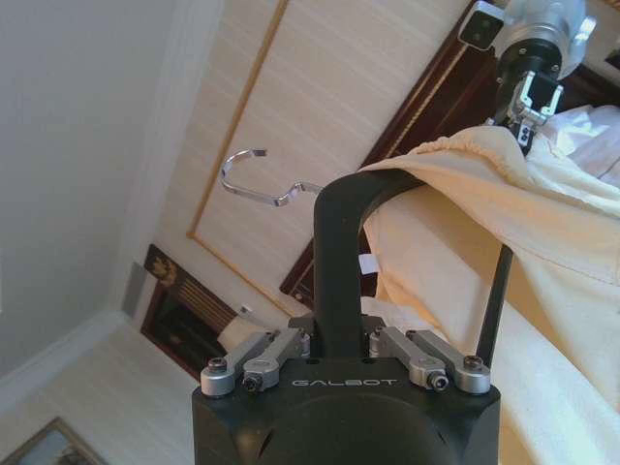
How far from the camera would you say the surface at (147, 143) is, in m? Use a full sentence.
The image puts the surface at (147, 143) at a depth of 2.64 meters.
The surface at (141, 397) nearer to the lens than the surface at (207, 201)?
Nope.
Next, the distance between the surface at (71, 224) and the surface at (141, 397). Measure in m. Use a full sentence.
The 3D distance between the surface at (71, 224) and the surface at (141, 397) comes to 1.80 meters.
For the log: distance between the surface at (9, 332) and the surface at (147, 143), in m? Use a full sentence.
The surface at (9, 332) and the surface at (147, 143) are 1.69 meters apart.
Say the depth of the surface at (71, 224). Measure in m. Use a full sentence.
Looking through the camera, the surface at (71, 224) is about 2.52 meters away.
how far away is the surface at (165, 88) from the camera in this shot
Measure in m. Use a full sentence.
In camera coordinates, the surface at (165, 88) has a depth of 2.40 meters.
